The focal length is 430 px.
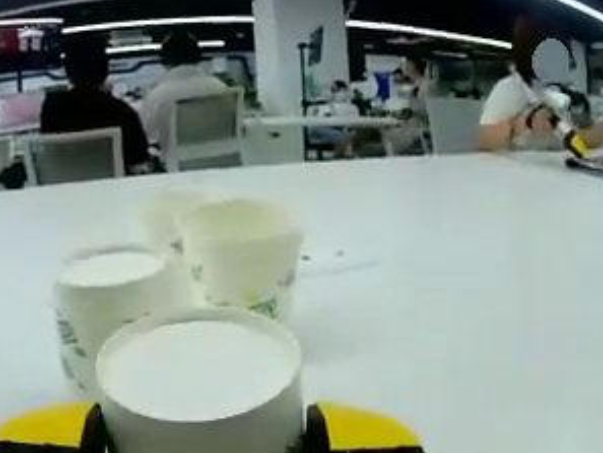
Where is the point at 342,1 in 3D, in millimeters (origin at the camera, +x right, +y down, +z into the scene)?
(614, -2759, 4829)

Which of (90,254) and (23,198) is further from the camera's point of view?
(23,198)

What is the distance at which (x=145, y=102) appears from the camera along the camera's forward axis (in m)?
2.132

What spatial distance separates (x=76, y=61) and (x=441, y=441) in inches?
84.28

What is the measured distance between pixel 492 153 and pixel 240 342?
122.5 centimetres

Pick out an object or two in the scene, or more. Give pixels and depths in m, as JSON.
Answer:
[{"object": "white table", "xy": [545, 293], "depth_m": 0.319}]

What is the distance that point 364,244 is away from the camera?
444mm

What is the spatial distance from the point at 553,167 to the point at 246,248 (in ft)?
3.328

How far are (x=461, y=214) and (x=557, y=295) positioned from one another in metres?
0.254

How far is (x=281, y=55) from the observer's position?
4832 mm

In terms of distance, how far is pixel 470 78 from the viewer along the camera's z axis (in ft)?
16.603

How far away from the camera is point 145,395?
3.53 inches

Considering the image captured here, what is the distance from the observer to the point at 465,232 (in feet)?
1.567

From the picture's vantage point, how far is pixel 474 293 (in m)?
0.329

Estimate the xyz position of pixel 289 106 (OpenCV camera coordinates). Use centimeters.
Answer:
(-11.6, -139.5, 492.3)

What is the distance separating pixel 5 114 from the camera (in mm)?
2257

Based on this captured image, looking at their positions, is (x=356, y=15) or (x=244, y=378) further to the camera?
(x=356, y=15)

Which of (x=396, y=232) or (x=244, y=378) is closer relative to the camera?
(x=244, y=378)
